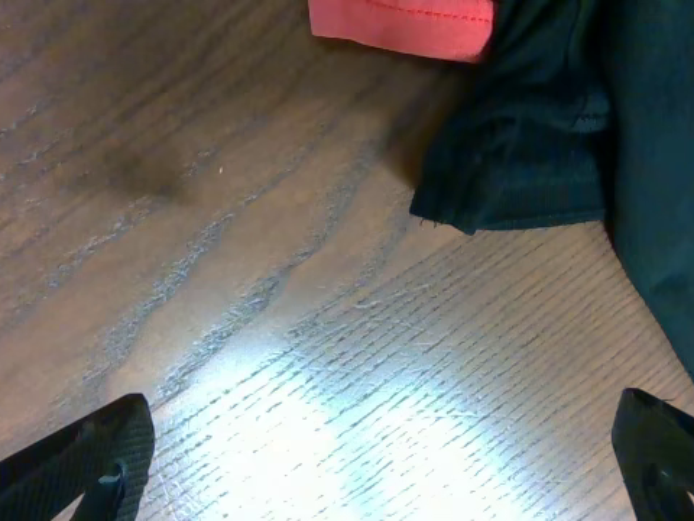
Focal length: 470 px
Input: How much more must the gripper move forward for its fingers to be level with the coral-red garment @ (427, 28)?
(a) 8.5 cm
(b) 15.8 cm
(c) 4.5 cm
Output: a
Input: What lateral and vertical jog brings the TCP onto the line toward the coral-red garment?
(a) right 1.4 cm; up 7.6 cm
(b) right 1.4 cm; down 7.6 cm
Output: a
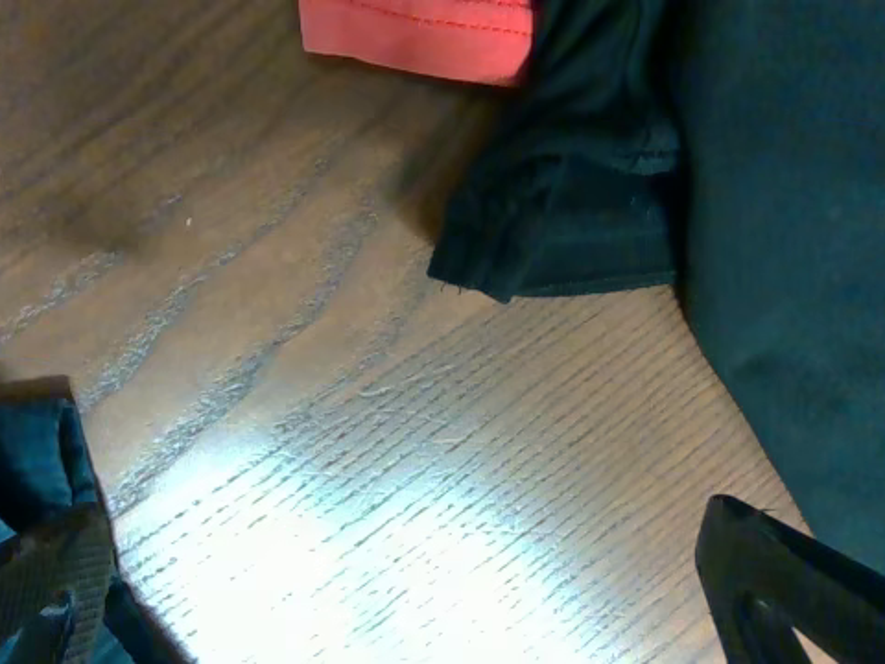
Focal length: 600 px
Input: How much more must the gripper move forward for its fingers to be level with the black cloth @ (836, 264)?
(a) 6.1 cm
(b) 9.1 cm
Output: b
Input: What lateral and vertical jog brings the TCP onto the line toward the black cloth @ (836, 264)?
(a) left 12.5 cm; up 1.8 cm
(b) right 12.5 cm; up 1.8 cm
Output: b
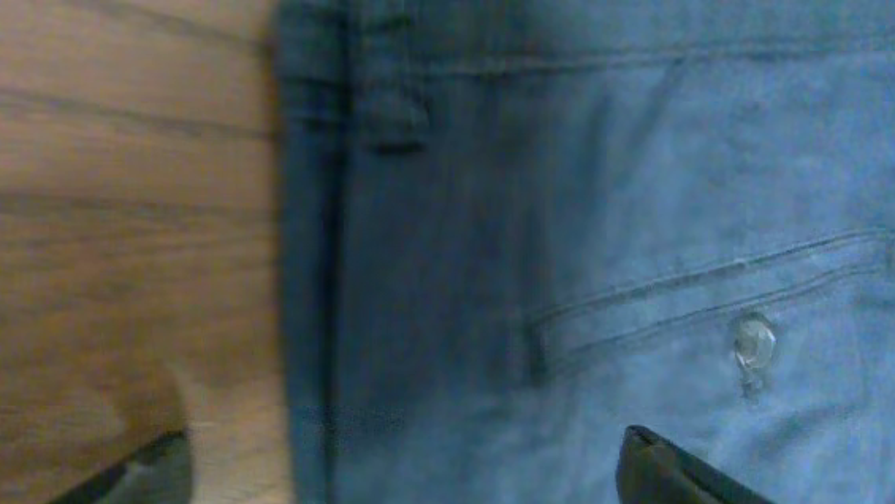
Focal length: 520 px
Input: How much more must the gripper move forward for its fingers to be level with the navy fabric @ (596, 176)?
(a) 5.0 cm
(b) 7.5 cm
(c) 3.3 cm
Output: b
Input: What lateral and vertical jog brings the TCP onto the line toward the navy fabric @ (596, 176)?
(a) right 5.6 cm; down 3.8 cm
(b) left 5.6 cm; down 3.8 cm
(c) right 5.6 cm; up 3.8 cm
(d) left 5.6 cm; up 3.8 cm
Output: c
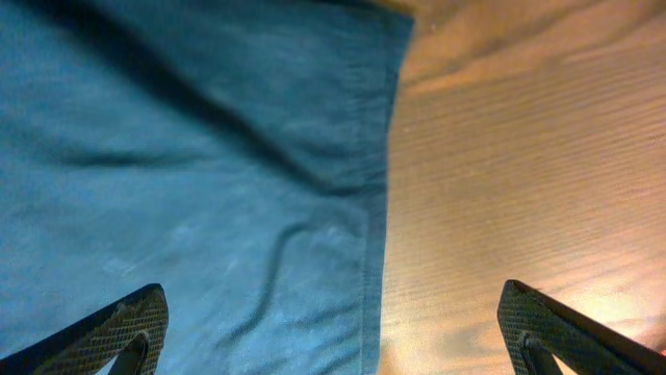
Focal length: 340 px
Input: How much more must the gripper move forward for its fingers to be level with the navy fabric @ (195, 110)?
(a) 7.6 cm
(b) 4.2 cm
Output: a
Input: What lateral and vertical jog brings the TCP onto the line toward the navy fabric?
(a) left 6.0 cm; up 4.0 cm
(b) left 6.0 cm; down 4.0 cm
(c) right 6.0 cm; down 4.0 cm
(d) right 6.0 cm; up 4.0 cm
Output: a
